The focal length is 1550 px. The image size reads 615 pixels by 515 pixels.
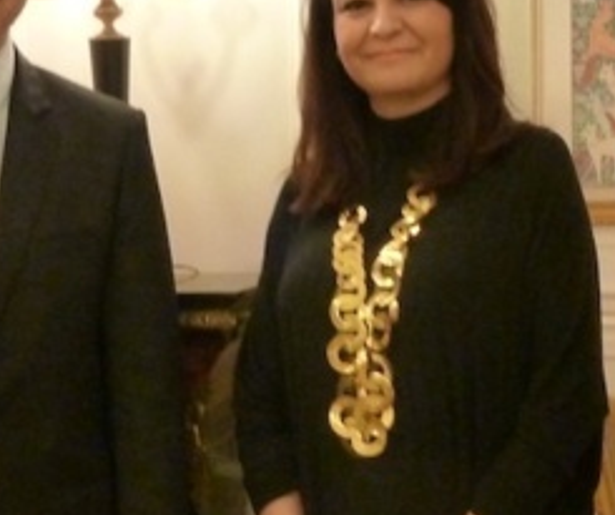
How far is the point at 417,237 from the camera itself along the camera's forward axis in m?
1.70

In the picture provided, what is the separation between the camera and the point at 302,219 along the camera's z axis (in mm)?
1805

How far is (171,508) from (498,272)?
0.45 metres

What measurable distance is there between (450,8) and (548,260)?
305 mm

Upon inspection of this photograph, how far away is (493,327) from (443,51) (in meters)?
0.32

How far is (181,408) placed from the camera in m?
1.78

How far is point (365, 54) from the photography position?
1.73m

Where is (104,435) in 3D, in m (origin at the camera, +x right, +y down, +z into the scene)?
(-0.23, 0.20, 1.78)

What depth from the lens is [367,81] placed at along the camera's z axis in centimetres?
175

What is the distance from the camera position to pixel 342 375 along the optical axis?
1705 millimetres

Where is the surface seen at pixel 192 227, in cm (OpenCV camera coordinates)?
(-18, -5, 242)

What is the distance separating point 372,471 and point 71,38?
1053 millimetres

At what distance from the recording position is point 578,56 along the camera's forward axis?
514 centimetres

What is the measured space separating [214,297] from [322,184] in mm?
374

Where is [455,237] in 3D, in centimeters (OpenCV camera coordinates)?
(16, -2, 169)

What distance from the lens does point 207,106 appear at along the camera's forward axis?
7.87 feet

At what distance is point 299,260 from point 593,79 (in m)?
3.56

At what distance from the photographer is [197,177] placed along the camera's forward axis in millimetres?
2410
